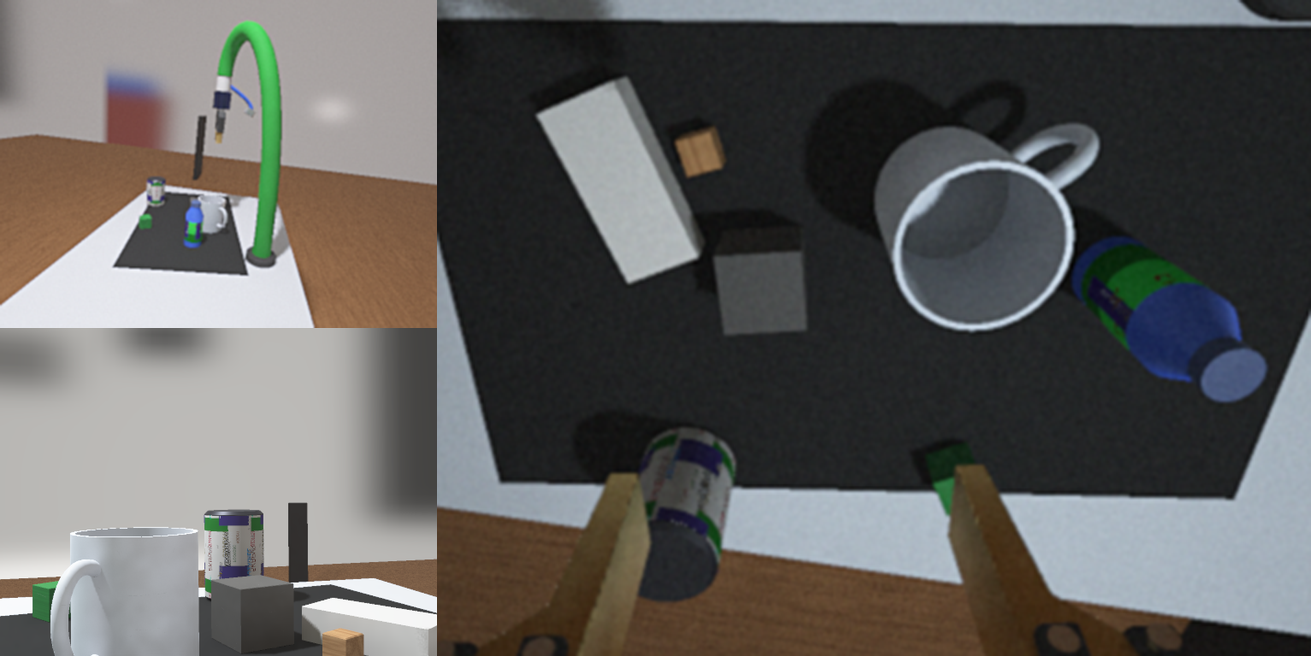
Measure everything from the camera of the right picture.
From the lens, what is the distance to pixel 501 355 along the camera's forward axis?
1.425ft

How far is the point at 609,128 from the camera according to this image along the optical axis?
344mm

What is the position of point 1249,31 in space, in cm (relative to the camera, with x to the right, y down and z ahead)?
(21.5, -17.4, 39.0)

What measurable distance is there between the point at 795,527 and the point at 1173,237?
1.215 feet

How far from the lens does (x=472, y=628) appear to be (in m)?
1.434

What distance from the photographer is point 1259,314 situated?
1.570ft

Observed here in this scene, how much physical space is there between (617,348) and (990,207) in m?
0.284

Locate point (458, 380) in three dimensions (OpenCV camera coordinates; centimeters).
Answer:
(-32.6, 4.1, 44.2)

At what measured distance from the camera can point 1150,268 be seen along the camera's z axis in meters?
0.389

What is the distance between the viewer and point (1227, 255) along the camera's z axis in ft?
1.492

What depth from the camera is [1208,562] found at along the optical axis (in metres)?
0.592

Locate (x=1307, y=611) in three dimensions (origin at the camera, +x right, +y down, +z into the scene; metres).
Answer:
(0.393, 0.261, 0.630)

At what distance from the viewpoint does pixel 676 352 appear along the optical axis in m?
0.447

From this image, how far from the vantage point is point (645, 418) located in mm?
470
